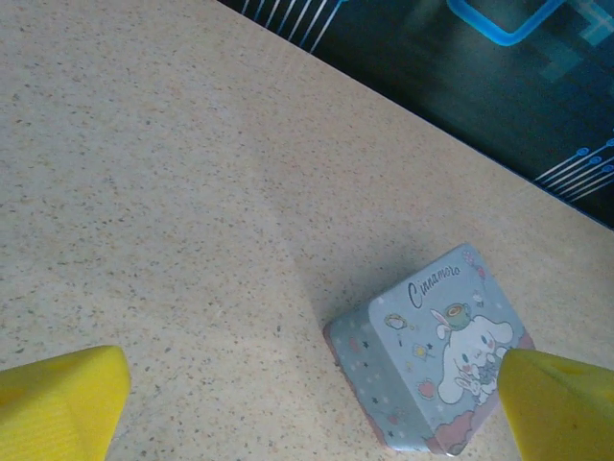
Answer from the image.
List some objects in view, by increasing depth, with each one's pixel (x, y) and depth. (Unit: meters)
light blue tin box: [421, 359], 0.296 m
dark blue printed mat: [528, 84], 0.567 m

